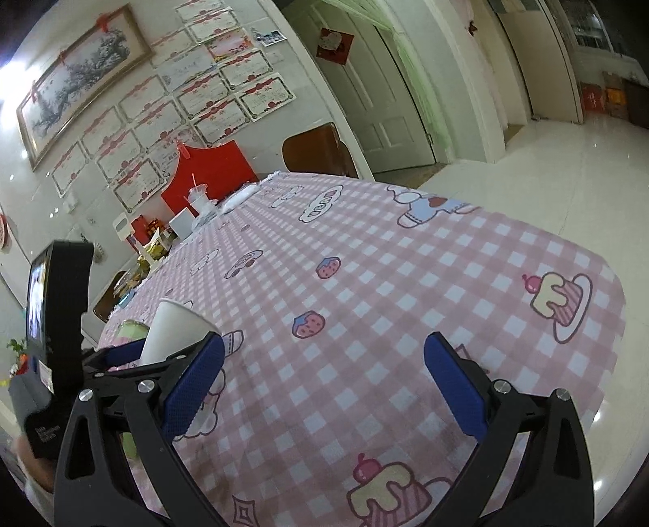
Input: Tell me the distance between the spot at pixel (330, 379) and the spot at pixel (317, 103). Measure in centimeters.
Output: 149 centimeters
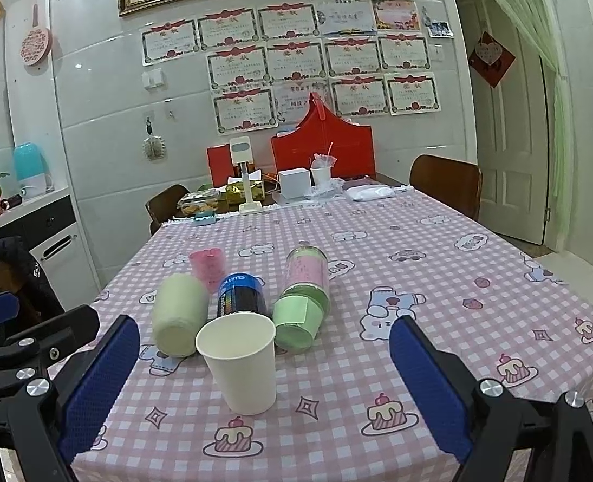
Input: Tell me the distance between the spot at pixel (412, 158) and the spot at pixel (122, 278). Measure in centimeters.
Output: 142 centimeters
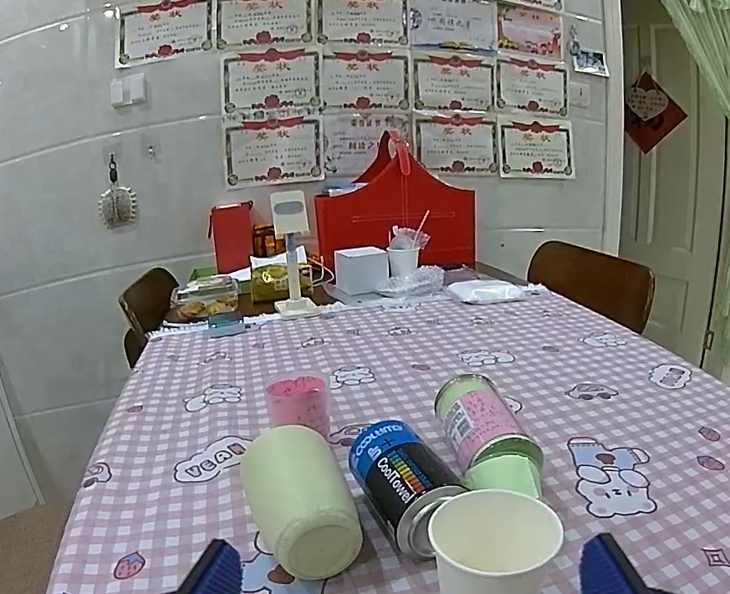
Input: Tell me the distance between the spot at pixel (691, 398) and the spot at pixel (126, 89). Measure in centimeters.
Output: 149 centimeters
